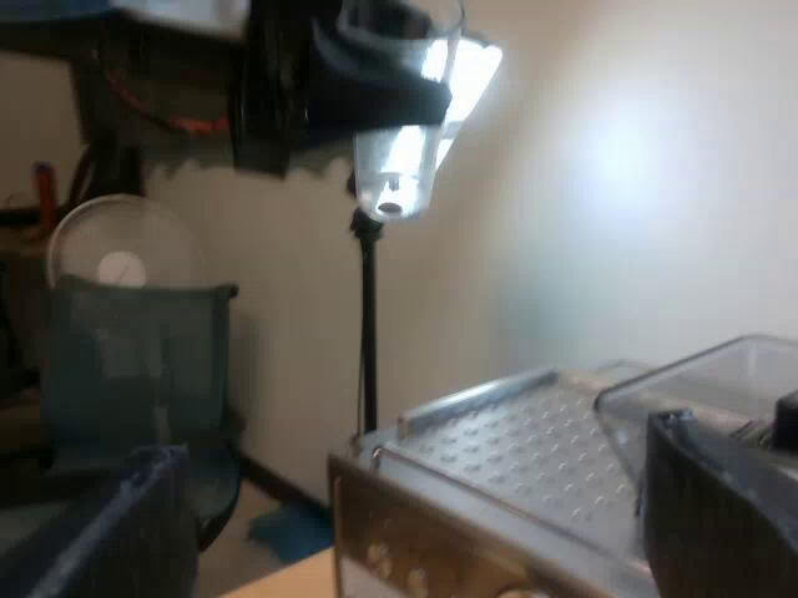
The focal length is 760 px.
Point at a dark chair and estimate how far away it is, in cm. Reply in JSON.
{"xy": [125, 360], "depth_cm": 168.3}
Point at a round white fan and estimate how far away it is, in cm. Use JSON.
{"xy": [122, 243], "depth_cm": 223.3}
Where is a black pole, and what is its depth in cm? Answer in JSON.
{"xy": [365, 323], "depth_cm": 142.1}
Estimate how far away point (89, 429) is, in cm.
164.2
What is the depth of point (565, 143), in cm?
140.2
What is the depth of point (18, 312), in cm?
287.1
